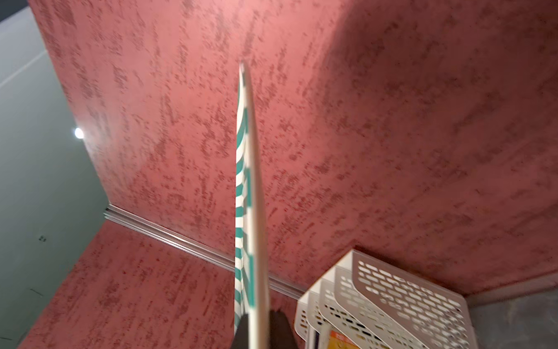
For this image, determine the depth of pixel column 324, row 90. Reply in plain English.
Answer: The estimated depth of pixel column 324, row 90 from the camera is 370 millimeters.
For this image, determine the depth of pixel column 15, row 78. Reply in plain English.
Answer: The estimated depth of pixel column 15, row 78 from the camera is 1552 millimeters.
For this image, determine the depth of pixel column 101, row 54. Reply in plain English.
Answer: The estimated depth of pixel column 101, row 54 from the camera is 414 millimeters.
